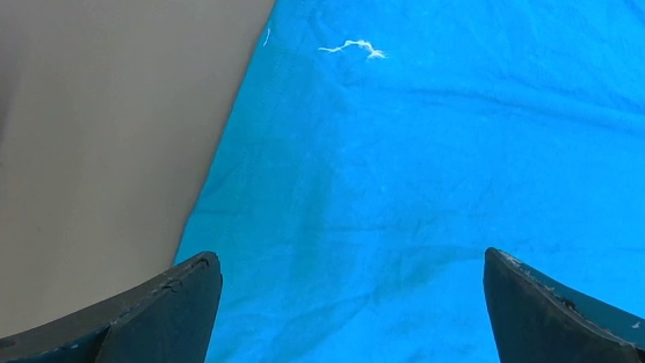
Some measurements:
1. Distance between end-effector fingertips and the cloth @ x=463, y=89? A rough figure will do. Spell it out.
sixteen centimetres
